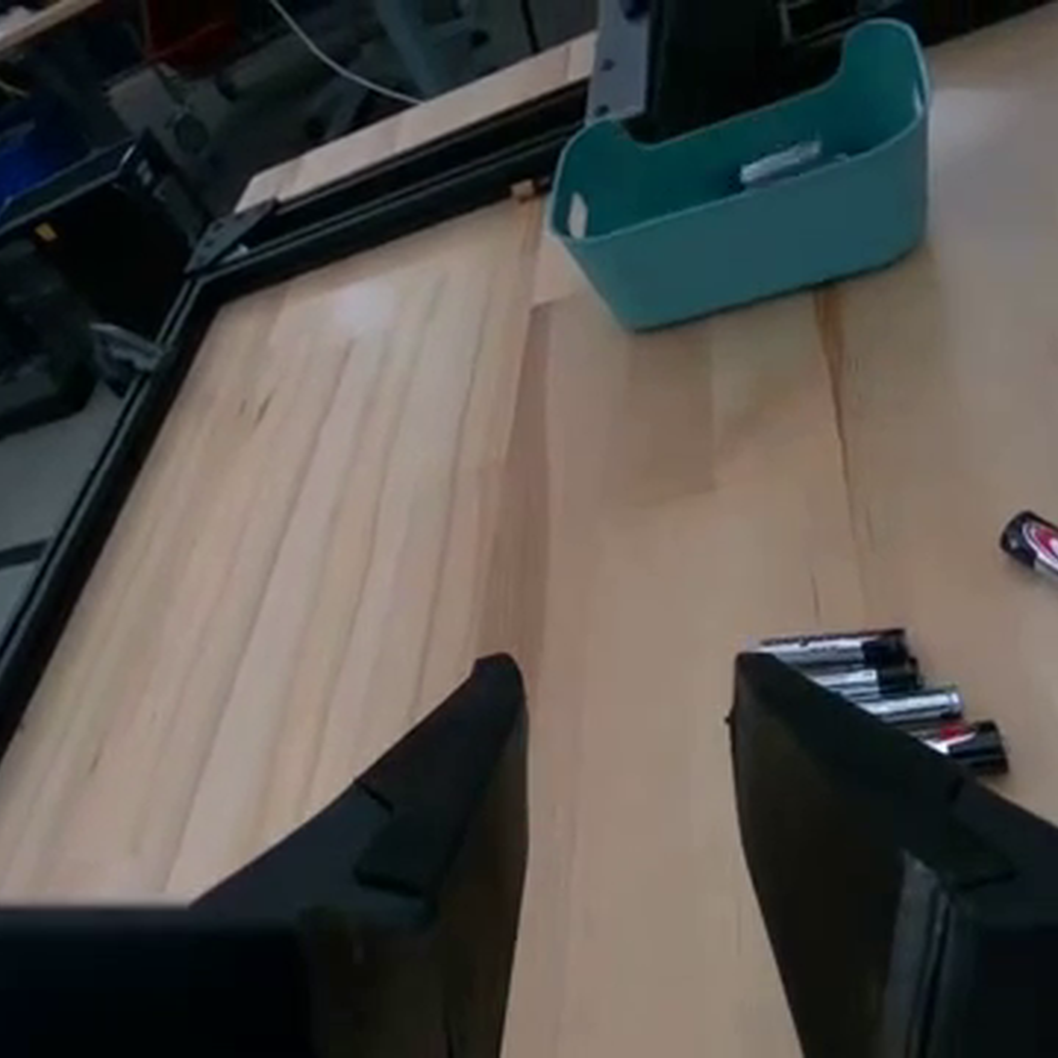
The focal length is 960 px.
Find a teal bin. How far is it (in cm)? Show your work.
Position in the image: (689, 245)
Edges: (574, 255), (923, 125)
Span in pixels = √((923 - 574)² + (255 - 125)²) = 372 px
Actual span ≈ 13.6 cm
Depth = focal length × actual span / span in pixels = 960 × 13.6 / 372 = 35.1 cm
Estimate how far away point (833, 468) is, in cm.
33.7
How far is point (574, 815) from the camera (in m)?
0.30
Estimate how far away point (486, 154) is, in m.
0.60
